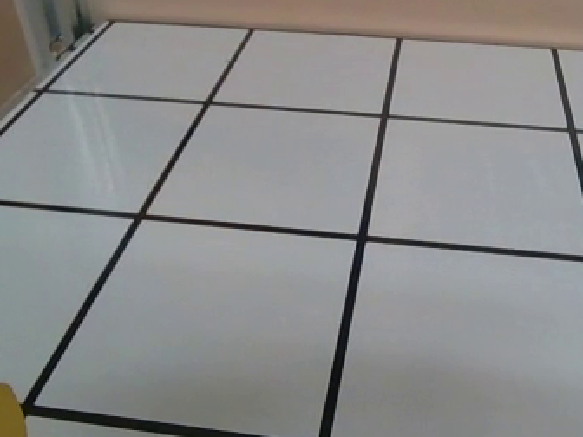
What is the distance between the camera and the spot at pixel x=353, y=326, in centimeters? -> 25.6 centimeters, roughly.
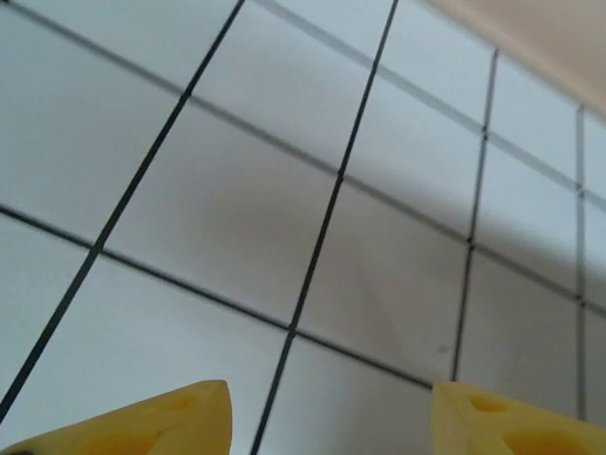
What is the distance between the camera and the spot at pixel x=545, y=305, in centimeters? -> 30.6 centimeters, roughly.
